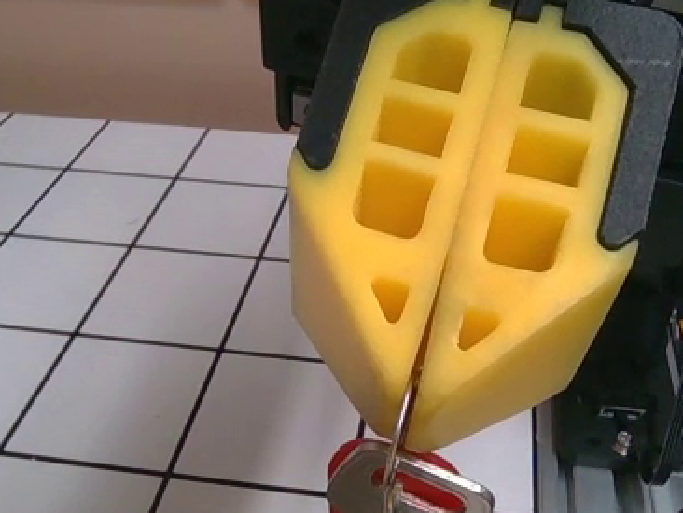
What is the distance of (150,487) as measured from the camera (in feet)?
1.28

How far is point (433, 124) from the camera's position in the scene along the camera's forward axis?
0.11 metres

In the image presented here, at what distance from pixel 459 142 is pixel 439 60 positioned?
0.059 feet

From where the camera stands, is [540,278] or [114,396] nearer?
[540,278]

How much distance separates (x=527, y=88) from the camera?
0.381ft

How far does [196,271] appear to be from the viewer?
1.783ft

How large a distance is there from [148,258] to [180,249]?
0.96 inches

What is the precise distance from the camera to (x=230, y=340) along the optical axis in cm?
48.3

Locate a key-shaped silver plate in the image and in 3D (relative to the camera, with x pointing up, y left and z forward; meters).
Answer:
[439, 510], at (-0.039, -0.015, 0.111)

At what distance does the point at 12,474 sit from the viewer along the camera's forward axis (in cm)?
39.9

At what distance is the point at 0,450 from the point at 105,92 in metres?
0.47

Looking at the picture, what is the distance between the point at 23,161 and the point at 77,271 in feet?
0.60

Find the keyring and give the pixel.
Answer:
(396, 499)

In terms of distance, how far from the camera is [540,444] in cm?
40.7

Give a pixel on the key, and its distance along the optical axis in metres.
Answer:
(346, 485), 0.110 metres

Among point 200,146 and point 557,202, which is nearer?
point 557,202

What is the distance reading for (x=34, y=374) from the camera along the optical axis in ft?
1.51

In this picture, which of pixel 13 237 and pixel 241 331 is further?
pixel 13 237

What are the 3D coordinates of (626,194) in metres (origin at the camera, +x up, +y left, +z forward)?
(0.009, -0.040, 0.104)

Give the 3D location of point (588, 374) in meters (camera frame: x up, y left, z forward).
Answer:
(-0.070, -0.147, 0.429)
